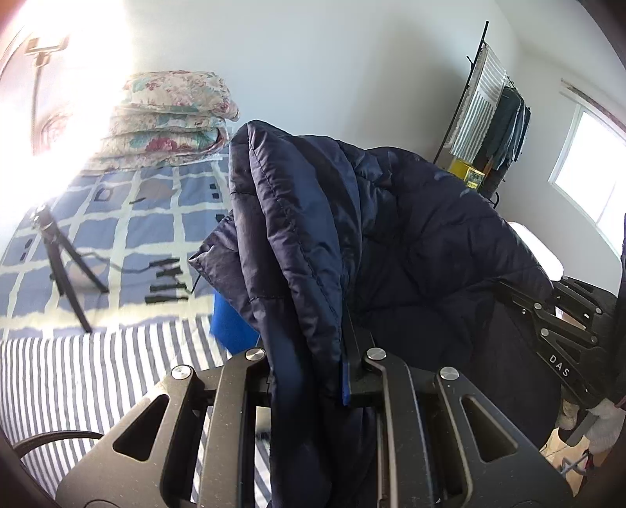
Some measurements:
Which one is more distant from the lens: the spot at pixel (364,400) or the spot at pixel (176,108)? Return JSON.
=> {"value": "spot at pixel (176,108)"}
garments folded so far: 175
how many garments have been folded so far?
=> 175 garments
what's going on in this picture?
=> a gripper is holding up a dark navy quilted garment in a bedroom, with a bed on the left and clothes hanging on a rack at the back.
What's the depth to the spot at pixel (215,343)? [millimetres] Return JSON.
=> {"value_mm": 319}
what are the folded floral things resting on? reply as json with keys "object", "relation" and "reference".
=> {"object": "folded floral bedding", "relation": "on", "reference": "bed"}
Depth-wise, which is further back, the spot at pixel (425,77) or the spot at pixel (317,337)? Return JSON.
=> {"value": "spot at pixel (425,77)"}
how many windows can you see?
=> just one
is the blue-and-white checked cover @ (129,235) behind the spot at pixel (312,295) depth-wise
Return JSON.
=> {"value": true}
